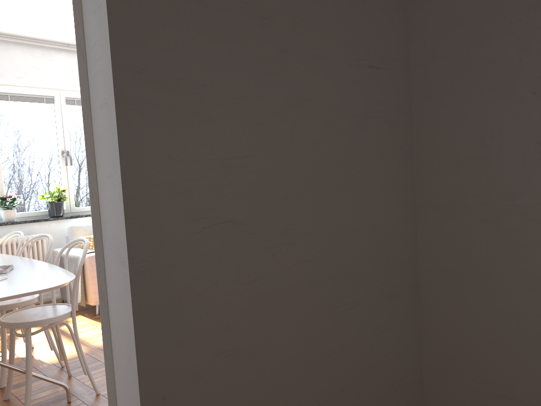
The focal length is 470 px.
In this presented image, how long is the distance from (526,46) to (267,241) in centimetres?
96

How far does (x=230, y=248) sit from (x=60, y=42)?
205 inches

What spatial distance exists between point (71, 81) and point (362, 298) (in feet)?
16.8

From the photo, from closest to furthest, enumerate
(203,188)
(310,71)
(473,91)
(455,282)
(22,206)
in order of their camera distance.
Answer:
(203,188), (310,71), (473,91), (455,282), (22,206)

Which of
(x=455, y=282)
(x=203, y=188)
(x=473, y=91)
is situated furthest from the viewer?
(x=455, y=282)

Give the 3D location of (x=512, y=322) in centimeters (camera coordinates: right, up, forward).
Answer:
(76, -35, 147)

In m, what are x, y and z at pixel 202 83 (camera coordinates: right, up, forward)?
(-0.15, 0.28, 1.01)

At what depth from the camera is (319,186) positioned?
1292mm

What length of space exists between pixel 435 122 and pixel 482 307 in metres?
0.63

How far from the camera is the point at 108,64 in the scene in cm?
88

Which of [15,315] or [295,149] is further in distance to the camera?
[15,315]

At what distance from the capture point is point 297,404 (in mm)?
1229

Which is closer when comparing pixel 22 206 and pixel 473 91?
pixel 473 91

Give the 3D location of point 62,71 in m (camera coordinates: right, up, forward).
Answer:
(-2.40, 1.62, 5.41)

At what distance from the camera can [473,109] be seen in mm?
1493

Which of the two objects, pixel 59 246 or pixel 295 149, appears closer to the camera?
pixel 295 149

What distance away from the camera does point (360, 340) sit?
4.69ft

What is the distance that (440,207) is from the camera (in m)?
1.60

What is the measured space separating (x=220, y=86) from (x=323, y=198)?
1.44 ft

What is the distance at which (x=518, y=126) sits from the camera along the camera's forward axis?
1404 millimetres

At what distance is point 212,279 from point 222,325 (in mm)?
110

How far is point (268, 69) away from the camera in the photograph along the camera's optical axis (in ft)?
3.77

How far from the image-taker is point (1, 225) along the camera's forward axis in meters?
4.95
